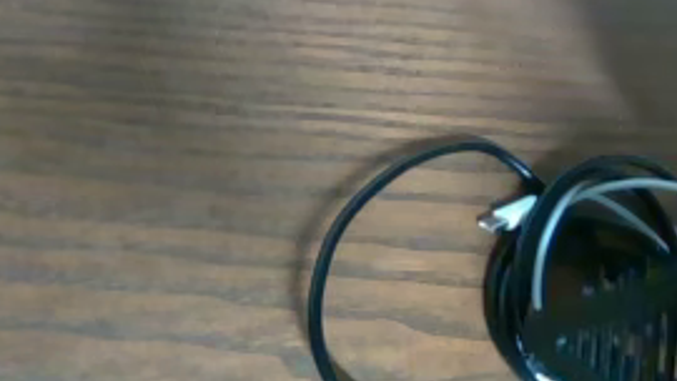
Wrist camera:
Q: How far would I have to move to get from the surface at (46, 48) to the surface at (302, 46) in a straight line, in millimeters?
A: Approx. 84 millimeters
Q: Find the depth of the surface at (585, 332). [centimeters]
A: Approx. 24.0 centimeters
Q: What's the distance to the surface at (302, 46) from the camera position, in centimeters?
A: Approx. 28.3 centimeters
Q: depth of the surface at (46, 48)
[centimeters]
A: Approx. 25.3 centimeters
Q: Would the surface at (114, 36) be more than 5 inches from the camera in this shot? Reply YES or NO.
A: YES
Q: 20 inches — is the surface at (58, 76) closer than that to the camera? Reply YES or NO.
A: YES
